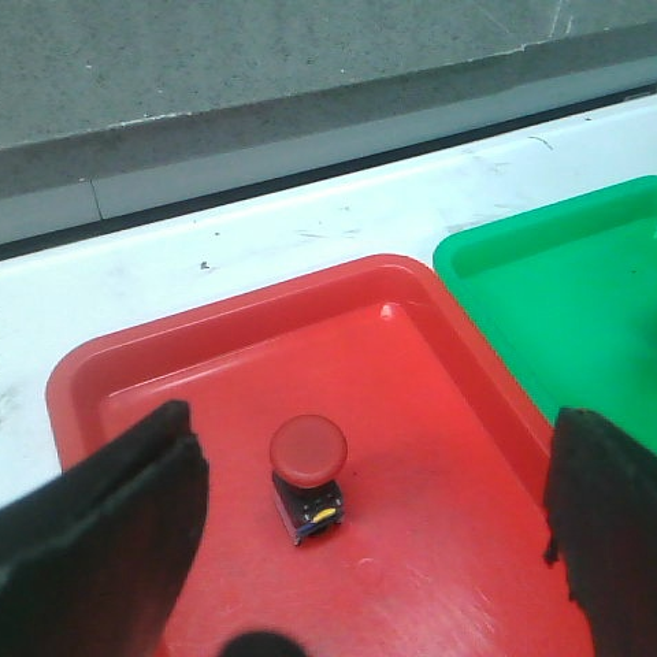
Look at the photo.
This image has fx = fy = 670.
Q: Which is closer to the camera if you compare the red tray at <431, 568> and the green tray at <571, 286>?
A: The red tray
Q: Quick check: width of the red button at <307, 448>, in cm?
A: 3.7 cm
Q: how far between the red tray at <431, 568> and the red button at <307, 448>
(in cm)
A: 10.6 cm
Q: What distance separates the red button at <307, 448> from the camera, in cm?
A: 32.6 cm
